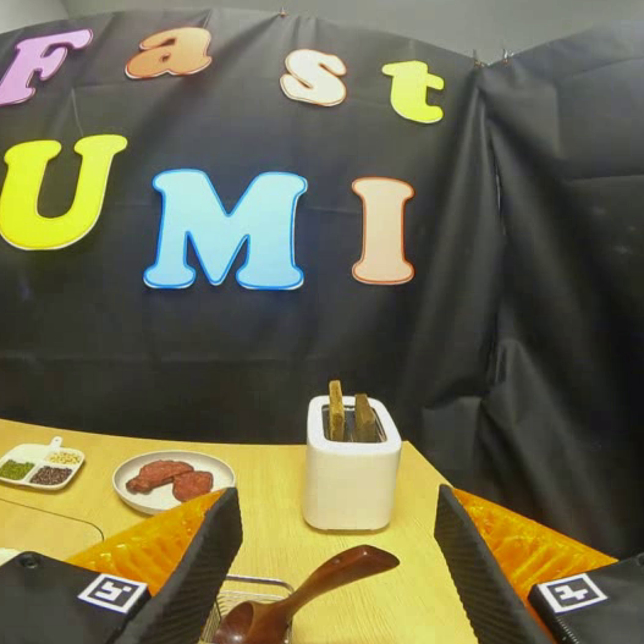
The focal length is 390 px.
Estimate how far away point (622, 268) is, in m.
0.631
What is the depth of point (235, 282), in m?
0.833
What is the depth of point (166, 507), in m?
0.479
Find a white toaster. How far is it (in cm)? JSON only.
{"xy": [350, 479], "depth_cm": 45.0}
